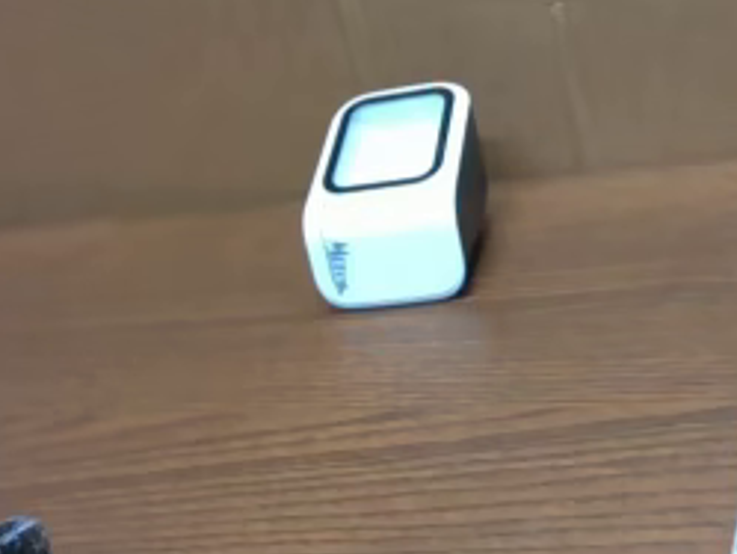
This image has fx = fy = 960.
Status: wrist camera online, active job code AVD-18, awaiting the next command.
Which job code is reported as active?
AVD-18
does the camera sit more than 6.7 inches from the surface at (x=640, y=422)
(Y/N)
Y
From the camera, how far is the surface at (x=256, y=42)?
Roughly 27.7 inches.
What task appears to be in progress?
Possibly approaching the device on the table
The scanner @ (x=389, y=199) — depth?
Its depth is about 20.9 inches.
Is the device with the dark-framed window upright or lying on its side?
Upright
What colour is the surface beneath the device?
The surface is brown.
